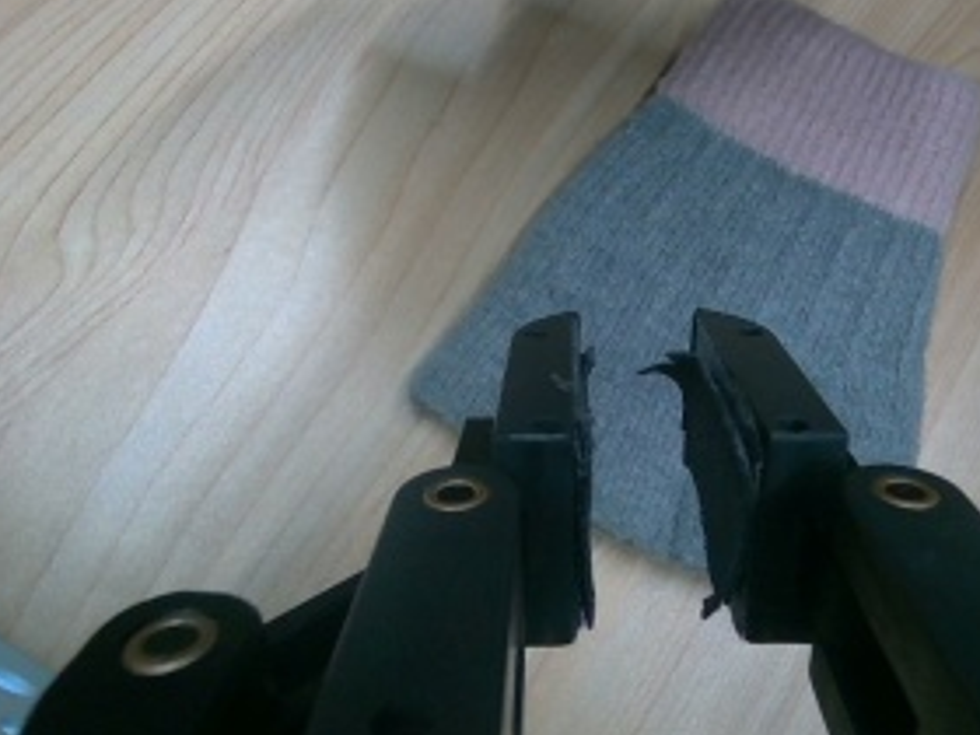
(1) Whats the length of the pink cuff at (x=827, y=113)
Roughly is fine.
Solution: Approximately 9cm.
(2) The pink cuff at (x=827, y=113) — depth? Roughly is fine.
Solution: Approximately 22cm.
